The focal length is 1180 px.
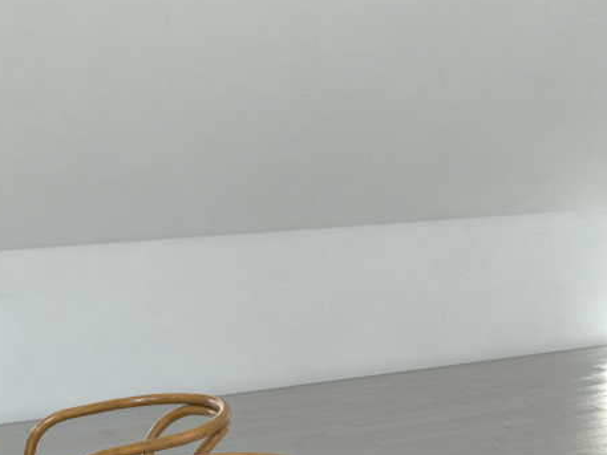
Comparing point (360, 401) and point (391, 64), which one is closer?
point (391, 64)

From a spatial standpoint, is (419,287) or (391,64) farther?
(419,287)

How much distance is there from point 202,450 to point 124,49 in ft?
8.49

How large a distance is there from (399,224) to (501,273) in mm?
810

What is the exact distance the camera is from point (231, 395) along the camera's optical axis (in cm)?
665

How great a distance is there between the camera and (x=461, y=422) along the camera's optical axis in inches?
228

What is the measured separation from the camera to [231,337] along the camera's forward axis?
22.0 feet

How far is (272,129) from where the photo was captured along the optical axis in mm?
5896

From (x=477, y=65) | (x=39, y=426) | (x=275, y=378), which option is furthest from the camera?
(x=275, y=378)

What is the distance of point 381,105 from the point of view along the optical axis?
5.99m

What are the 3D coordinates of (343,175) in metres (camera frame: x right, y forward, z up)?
(0.22, 6.46, 0.28)

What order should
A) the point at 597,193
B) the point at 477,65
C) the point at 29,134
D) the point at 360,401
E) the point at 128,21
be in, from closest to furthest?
the point at 128,21, the point at 29,134, the point at 477,65, the point at 360,401, the point at 597,193

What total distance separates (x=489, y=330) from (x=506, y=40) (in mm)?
2258

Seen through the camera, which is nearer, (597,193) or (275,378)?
(275,378)

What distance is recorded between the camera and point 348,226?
6.96 metres

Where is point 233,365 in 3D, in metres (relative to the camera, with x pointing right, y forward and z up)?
(-0.40, 6.70, -0.79)

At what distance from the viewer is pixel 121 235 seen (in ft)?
20.8

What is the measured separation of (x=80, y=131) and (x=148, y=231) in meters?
1.04

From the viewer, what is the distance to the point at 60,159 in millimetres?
5616

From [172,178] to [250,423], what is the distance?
131 cm

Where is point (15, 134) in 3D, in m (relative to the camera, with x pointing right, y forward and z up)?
(-1.31, 5.36, 0.42)

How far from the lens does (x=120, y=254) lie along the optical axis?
6.40 m

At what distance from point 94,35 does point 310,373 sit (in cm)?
273
